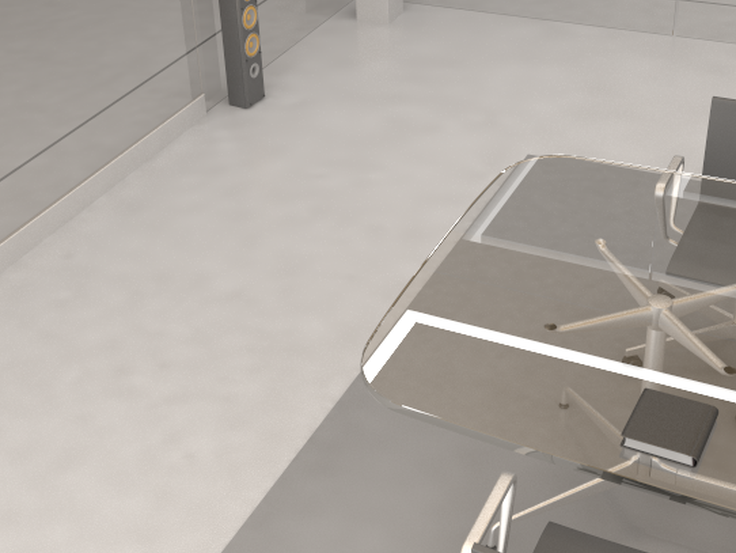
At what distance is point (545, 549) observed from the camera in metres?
2.81

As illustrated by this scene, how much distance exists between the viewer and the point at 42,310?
443 cm

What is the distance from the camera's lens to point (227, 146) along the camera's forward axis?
18.1 ft

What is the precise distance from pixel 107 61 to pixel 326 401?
6.32ft

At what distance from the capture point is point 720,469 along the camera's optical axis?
8.50ft

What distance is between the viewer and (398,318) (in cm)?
308

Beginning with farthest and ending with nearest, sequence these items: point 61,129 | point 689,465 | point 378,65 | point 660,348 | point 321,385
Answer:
point 378,65 > point 61,129 > point 321,385 > point 660,348 > point 689,465

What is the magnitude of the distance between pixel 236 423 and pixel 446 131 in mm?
2174

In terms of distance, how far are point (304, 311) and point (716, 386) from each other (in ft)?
6.13

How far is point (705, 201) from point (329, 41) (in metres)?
3.40

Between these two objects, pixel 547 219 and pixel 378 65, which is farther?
pixel 378 65

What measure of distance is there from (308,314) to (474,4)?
10.0ft

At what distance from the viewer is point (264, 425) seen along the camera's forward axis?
3.86m

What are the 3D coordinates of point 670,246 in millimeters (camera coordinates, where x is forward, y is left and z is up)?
(3318, -816, 83)

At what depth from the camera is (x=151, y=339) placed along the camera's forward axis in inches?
168

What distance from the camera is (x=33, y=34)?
4.52m

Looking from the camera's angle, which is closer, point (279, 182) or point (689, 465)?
point (689, 465)

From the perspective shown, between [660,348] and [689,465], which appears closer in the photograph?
[689,465]

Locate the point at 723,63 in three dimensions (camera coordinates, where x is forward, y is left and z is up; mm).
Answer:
(6068, -1768, 1066)

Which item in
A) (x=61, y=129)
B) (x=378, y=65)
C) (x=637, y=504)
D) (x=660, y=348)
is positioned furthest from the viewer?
(x=378, y=65)

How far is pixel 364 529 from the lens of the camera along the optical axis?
3.47 m

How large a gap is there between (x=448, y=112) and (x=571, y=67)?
0.79m

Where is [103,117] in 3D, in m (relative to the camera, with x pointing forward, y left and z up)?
(5.05, 1.13, 0.68)
